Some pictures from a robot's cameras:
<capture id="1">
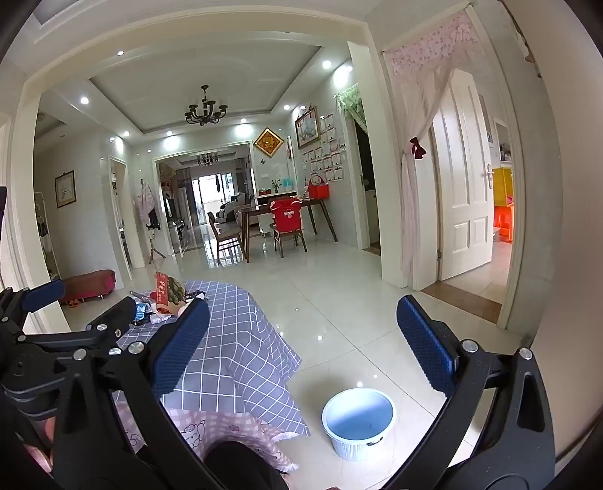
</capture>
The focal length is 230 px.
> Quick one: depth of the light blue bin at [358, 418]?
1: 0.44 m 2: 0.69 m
2: 0.69 m
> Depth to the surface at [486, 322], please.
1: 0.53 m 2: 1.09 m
2: 1.09 m
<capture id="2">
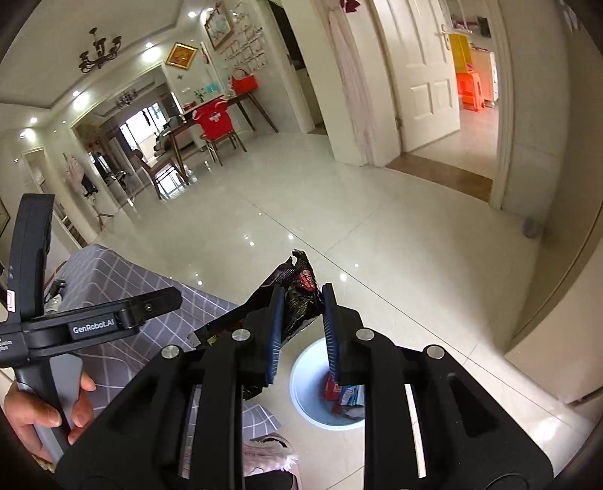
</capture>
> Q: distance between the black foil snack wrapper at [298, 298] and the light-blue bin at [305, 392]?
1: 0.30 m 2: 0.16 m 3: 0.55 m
3: 0.55 m
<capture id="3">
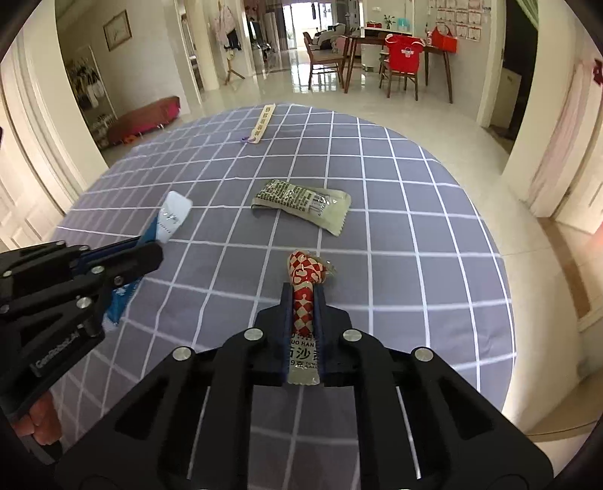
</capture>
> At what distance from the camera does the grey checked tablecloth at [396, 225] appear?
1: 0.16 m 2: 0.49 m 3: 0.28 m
1: 0.16 m
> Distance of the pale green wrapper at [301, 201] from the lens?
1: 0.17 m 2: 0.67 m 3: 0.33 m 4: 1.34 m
1: 0.17 m
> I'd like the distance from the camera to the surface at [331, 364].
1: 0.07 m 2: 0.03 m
1: 0.07 m
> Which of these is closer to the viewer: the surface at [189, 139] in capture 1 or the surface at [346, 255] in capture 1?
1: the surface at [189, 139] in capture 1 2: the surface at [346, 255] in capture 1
2: the surface at [346, 255] in capture 1
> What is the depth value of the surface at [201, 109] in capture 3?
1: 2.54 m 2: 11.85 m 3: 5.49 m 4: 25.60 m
1: 2.54 m
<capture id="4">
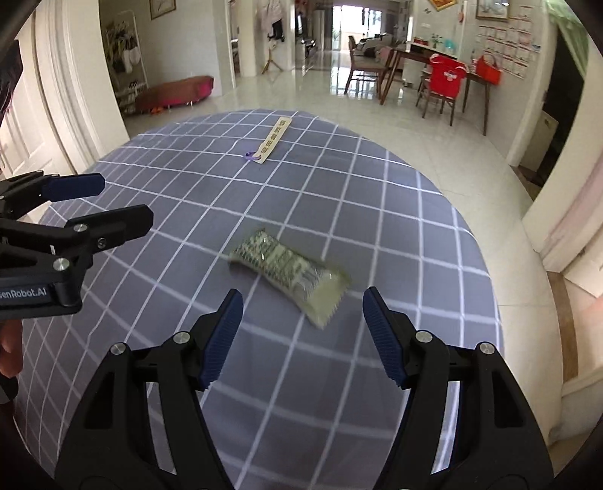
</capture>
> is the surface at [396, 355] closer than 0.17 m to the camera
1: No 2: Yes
2: Yes
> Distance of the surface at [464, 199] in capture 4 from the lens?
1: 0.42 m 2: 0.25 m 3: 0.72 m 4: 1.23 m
4: 1.23 m
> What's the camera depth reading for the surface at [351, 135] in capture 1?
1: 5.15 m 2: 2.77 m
2: 2.77 m
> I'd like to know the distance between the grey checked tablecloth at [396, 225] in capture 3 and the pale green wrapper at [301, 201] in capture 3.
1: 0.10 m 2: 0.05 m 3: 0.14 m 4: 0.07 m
4: 0.07 m
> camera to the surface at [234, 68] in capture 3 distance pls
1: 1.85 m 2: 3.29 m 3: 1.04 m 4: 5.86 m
2: 3.29 m
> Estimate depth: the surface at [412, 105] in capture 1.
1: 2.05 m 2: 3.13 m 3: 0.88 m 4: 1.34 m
4: 1.34 m
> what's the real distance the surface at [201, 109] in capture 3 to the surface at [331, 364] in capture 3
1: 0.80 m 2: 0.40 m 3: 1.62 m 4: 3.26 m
4: 3.26 m
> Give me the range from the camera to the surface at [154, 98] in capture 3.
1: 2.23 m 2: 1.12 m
1: 2.23 m
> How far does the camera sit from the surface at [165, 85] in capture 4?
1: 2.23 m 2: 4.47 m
1: 2.23 m
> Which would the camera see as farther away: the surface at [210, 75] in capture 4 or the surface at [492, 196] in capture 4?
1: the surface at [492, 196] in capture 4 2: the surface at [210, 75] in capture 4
2: the surface at [210, 75] in capture 4
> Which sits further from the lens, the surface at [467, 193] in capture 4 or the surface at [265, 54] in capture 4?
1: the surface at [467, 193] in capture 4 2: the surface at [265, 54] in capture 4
2: the surface at [265, 54] in capture 4
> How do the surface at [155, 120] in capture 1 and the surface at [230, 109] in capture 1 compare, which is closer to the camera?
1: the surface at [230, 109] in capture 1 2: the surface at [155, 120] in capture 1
2: the surface at [155, 120] in capture 1
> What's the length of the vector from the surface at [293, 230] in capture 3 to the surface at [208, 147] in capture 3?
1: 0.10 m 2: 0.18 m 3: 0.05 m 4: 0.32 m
2: 0.18 m
